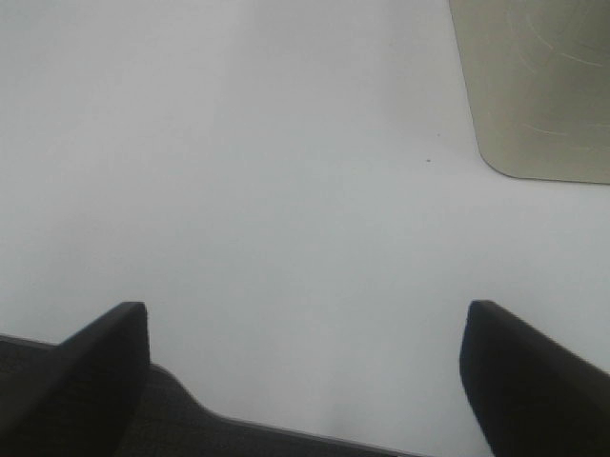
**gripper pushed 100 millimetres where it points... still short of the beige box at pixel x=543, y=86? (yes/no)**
yes

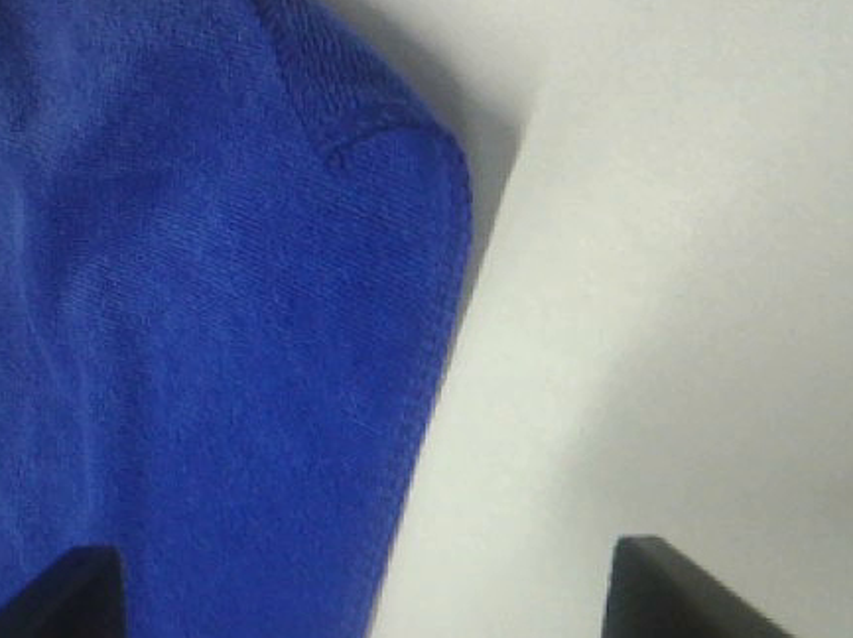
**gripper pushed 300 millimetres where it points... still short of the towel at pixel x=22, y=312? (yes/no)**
no

